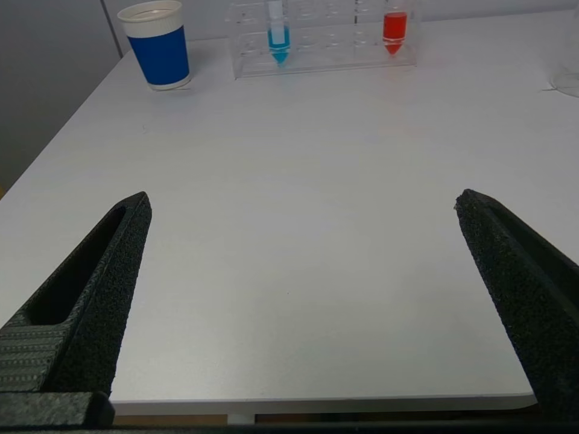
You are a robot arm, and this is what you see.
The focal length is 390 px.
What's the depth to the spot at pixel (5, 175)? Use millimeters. Approx. 966 millimeters.
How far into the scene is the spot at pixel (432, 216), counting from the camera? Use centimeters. Approx. 29.7 centimeters.
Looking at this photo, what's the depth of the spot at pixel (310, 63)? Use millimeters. Approx. 511 millimeters.
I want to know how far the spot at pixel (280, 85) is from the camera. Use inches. Approx. 19.0 inches.
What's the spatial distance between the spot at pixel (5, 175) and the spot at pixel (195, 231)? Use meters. Approx. 0.936 meters.
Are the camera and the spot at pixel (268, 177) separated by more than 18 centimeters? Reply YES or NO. YES.
